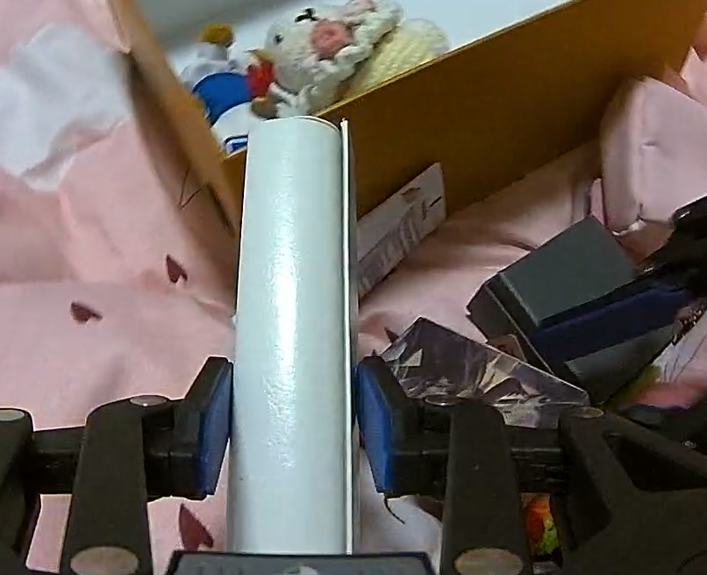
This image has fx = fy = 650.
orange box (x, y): (541, 86)
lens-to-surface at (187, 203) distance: 32.2 cm
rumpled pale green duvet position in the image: No rumpled pale green duvet in view
